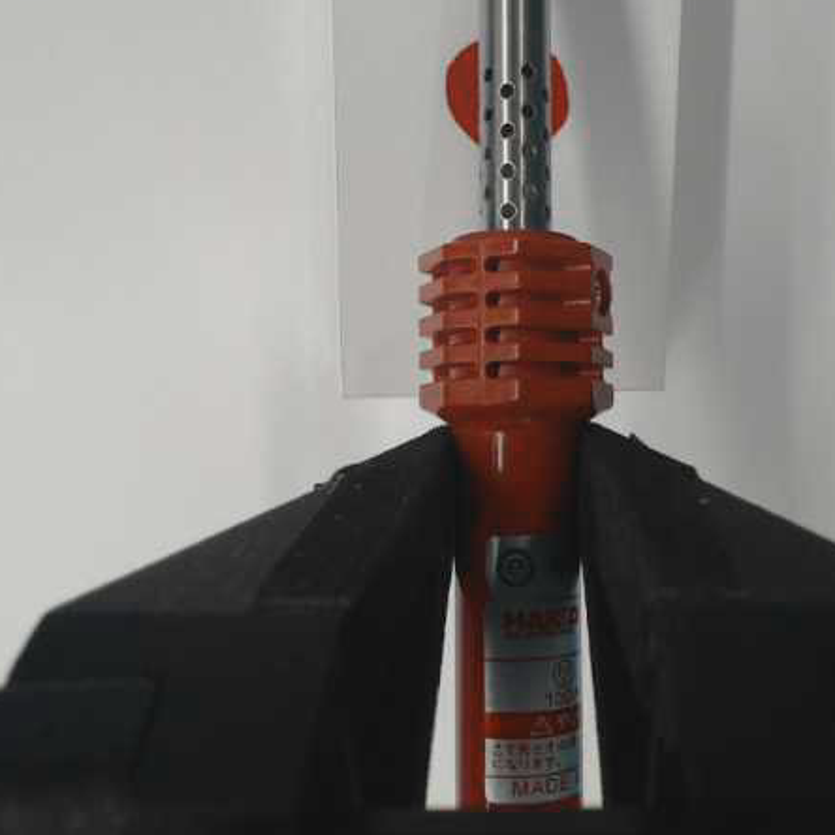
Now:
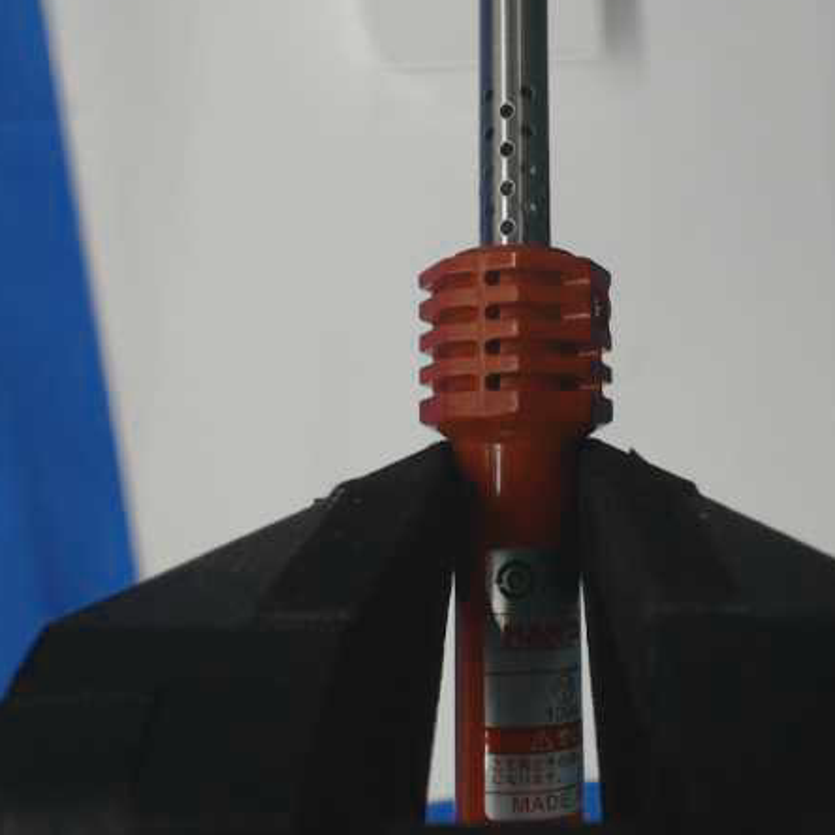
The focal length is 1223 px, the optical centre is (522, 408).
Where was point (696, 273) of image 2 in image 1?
hidden
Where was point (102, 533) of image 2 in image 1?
out of view
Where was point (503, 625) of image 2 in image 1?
moved
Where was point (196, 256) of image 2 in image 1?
hidden
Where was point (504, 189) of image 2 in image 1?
moved
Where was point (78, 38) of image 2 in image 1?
out of view
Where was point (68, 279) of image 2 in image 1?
out of view
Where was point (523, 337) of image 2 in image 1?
moved
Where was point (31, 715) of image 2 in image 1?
on the gripper
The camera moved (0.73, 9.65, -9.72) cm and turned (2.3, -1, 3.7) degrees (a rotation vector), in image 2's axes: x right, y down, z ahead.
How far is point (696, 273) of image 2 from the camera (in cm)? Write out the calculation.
Same point in image 1: hidden, so can't triangulate
Depth by eye: about 34.7 cm
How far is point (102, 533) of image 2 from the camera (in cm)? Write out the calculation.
Same point in image 1: out of view, so can't triangulate
Depth by eye: about 34.3 cm
